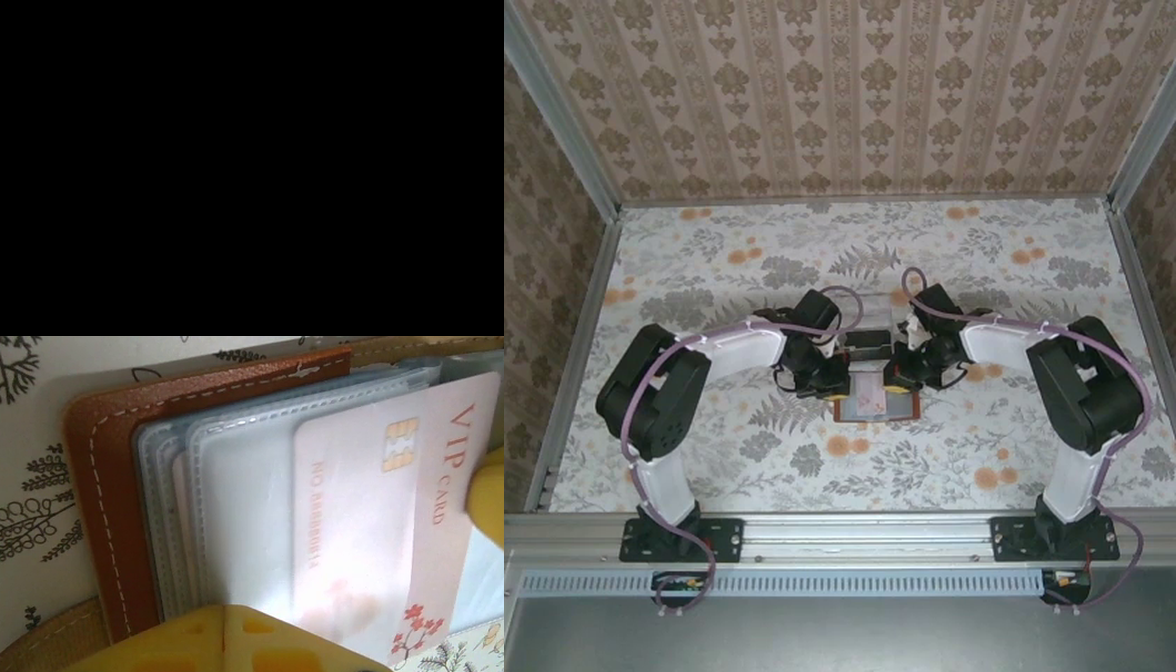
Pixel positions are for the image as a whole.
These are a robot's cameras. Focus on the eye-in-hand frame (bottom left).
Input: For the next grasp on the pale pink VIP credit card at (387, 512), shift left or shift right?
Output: right
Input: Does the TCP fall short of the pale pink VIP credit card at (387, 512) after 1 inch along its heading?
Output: no
